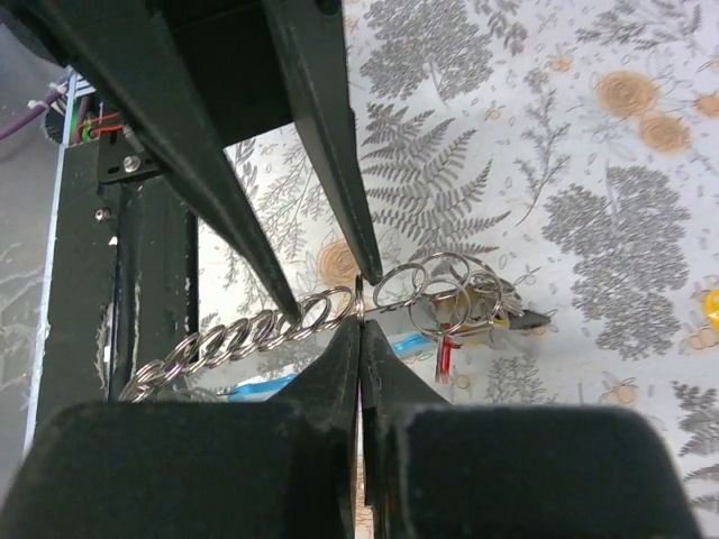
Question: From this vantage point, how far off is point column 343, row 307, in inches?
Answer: 11.7 in

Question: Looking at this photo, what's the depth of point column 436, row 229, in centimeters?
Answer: 30.8 cm

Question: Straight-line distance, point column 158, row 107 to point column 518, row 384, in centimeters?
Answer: 24.1 cm

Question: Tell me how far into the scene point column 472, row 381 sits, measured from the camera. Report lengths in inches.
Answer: 10.7 in

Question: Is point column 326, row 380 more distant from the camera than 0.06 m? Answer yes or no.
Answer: yes

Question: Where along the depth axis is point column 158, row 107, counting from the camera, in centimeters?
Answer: 10.8 cm

